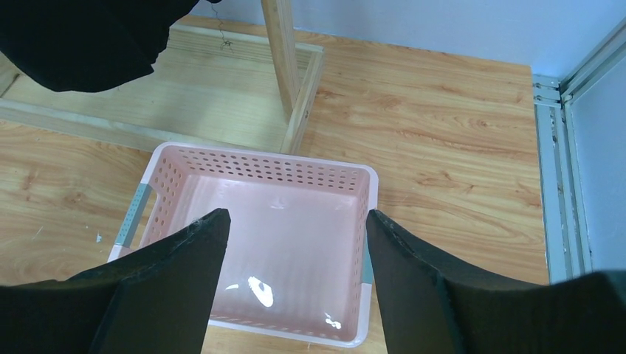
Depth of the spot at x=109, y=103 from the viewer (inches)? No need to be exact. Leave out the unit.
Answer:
22
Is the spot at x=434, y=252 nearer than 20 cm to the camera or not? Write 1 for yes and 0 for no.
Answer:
1
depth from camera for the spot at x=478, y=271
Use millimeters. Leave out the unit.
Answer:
79
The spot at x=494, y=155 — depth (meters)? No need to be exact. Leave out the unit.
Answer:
0.50
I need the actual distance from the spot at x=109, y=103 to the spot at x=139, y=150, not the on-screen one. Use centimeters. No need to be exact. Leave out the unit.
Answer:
12
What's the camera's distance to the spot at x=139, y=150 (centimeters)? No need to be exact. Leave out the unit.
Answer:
52
